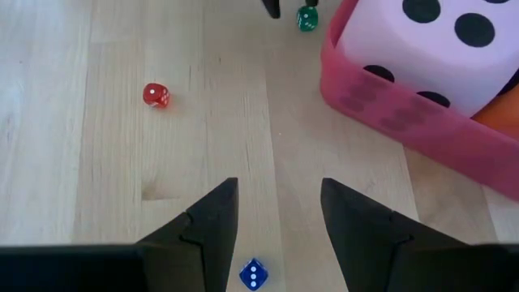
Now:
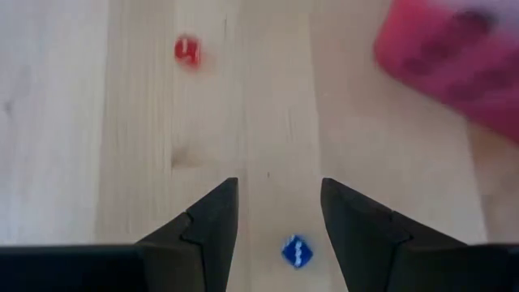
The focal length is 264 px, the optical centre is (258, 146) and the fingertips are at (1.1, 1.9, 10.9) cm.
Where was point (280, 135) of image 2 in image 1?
[240, 165]
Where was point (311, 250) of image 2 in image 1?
[266, 272]
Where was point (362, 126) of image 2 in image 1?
[313, 154]
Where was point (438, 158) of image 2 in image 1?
[380, 180]
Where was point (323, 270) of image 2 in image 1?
[280, 289]
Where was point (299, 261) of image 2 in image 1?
[254, 283]
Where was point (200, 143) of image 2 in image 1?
[167, 177]
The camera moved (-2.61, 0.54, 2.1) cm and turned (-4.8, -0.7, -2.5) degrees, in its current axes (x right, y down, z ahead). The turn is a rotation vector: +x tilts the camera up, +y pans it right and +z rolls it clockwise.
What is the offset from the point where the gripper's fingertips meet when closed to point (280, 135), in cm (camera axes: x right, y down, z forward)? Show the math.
Same point in image 1: (240, 165)
Lens distortion: small
Without the rotation = (240, 165) rotated by (4.8, 0.7, 2.5) degrees = (243, 142)
Disparity in x = 243 - 280 = -37 px
Pixels from centre = 243 - 258 = -15 px
Depth = (focal length * move right - pixels from centre * move ahead) / disparity = (264 * (-2.61) - (-15) * 2.1) / (-37) = (-689.04 - (-31.5)) / (-37) = -657.54 / (-37) = 17.8 cm
Right of the camera = (x - centre x) * depth / focal length = (280 - 258) * 17.8 / 264 = 1.5 cm
Down from the camera = (y - centre y) * depth / focal length = (135 - 146) * 17.8 / 264 = -0.7 cm
Offset = (right, down, depth) - fingertips = (1.5, -0.7, 17.8) - (1.1, 1.9, 10.9) = (0.4, -2.6, 6.9) cm
If I closed now, would that point be between the fingertips? no
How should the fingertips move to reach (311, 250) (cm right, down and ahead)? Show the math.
Same point in image 1: (266, 272)
Lens distortion: small
Without the rotation = (266, 272) rotated by (4.8, 0.7, 2.5) degrees = (264, 246)
Disparity in x = 264 - 311 = -47 px
Pixels from centre = 264 - 258 = 6 px
Depth = (focal length * move right - pixels from centre * move ahead) / disparity = (264 * (-2.61) - 6 * 2.1) / (-47) = (-689.04 - 12.6) / (-47) = -701.64 / (-47) = 14.9 cm
Right of the camera = (x - centre x) * depth / focal length = (311 - 258) * 14.9 / 264 = 3.0 cm
Down from the camera = (y - centre y) * depth / focal length = (250 - 146) * 14.9 / 264 = 5.9 cm
Offset = (right, down, depth) - fingertips = (3.0, 5.9, 14.9) - (1.1, 1.9, 10.9) = (1.9, 4.0, 4.0) cm
If I closed now, would that point be between the fingertips? no
